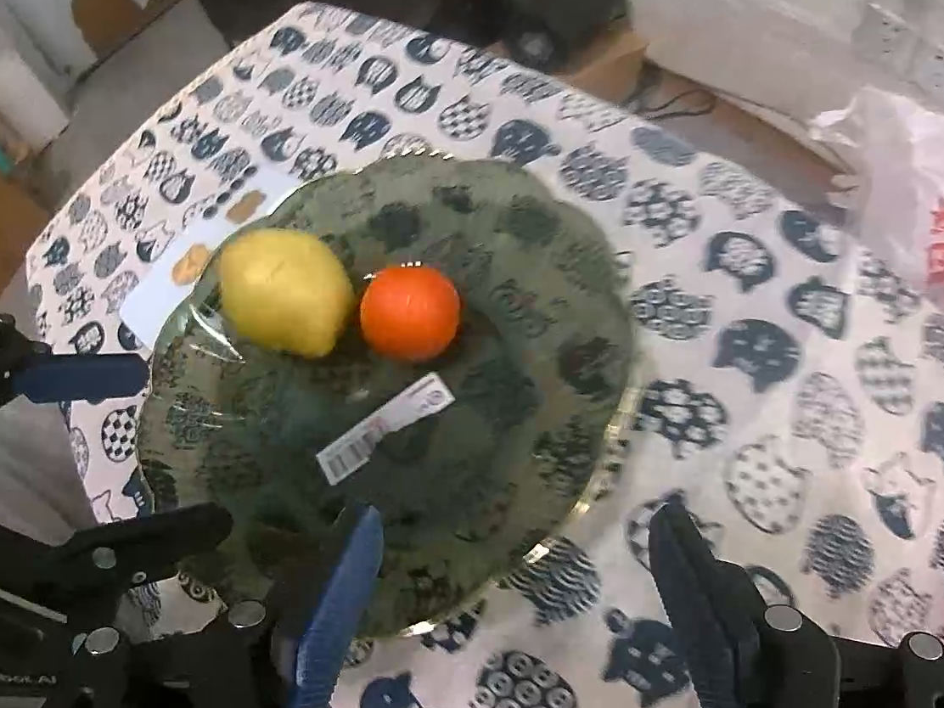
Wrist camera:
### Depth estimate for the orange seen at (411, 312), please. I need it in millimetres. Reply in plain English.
The z-distance from the camera to the orange seen at (411, 312) is 231 mm.

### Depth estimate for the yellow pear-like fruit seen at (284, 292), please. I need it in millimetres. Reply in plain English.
The z-distance from the camera to the yellow pear-like fruit seen at (284, 292) is 235 mm.

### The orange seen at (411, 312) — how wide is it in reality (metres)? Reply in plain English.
Measured across, the orange seen at (411, 312) comes to 0.048 m.

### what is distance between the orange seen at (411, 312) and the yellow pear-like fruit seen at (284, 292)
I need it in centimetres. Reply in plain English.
The distance of the orange seen at (411, 312) from the yellow pear-like fruit seen at (284, 292) is about 6.6 cm.

